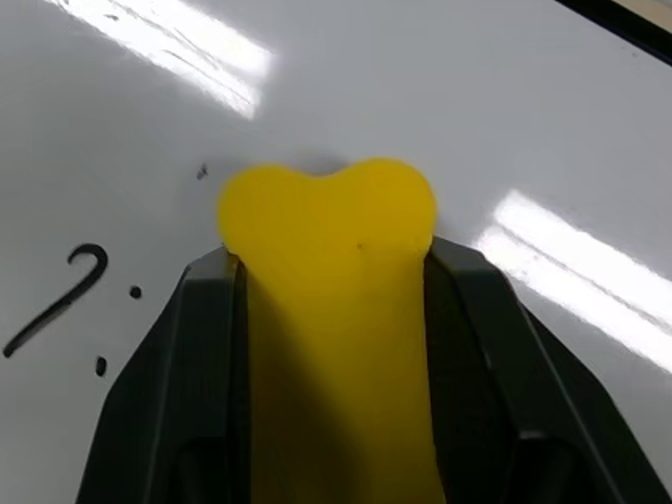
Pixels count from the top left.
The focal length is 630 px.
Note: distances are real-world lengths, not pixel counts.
How far are pixel (37,13) and pixel (432,221) from each other? Round it. Tell me briefly.
=> Somewhere around 8 cm.
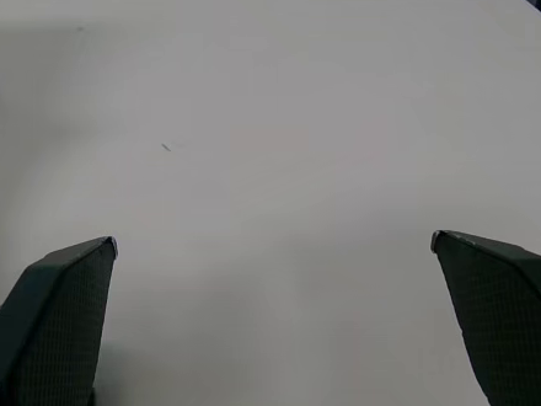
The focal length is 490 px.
How far are pixel (58,311) and pixel (0,108) from each other? Round it. Tell me briefly.
=> Somewhere around 20 cm.
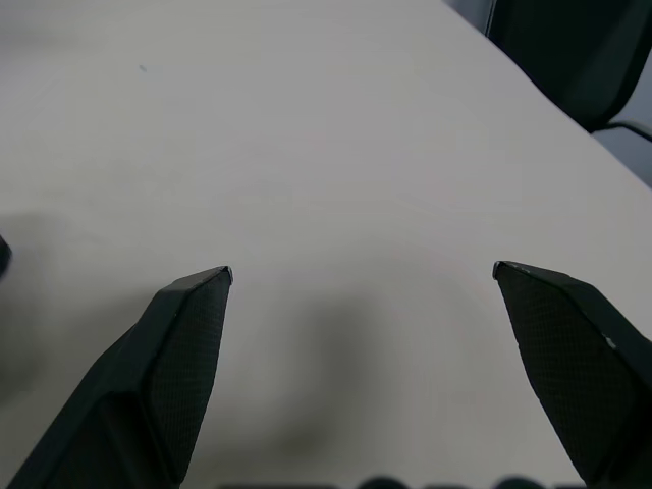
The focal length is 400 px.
How far are pixel (346,400) and pixel (139,350) from each other? Round it. Tell me briefly.
=> Somewhere around 7 cm.
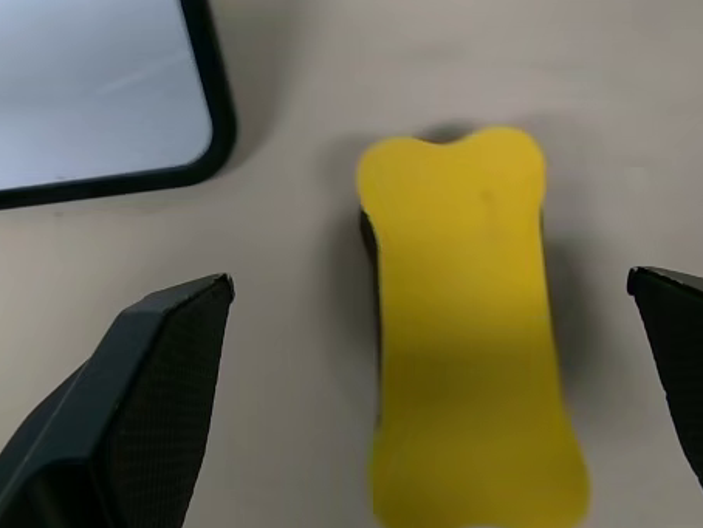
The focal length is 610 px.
How far are pixel (130,195) and pixel (435,479) from each other? Round it. Tell me briefly.
=> Somewhere around 8 cm.
